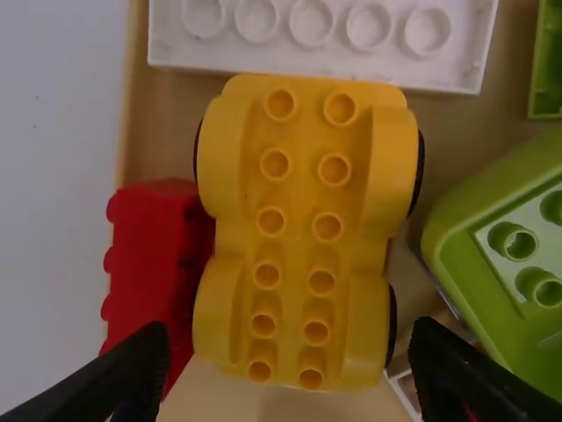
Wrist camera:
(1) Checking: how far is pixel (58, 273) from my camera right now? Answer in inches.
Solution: 5.6 inches.
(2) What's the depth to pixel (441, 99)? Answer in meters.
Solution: 0.108 meters.
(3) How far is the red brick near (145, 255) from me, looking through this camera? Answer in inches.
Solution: 3.8 inches.
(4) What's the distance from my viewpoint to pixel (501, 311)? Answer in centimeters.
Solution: 8.5 centimeters.
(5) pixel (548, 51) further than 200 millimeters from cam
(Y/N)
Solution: N.
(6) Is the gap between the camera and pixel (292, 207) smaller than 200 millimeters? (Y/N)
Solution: Y.
